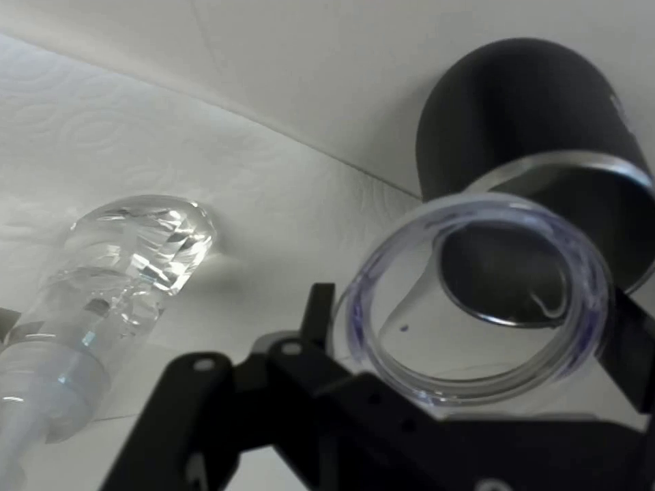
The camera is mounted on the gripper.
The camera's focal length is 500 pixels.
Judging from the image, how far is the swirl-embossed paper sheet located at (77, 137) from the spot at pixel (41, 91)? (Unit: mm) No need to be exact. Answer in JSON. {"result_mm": 26}
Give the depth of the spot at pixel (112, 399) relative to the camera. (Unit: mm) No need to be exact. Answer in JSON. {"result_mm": 408}
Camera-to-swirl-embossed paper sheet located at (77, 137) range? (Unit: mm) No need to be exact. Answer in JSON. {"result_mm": 269}
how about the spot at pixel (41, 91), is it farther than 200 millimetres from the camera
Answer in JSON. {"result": true}
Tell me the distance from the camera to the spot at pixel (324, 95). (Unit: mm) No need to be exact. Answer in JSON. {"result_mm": 258}
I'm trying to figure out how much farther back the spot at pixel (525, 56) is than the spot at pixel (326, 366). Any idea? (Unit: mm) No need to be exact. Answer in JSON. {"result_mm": 107}
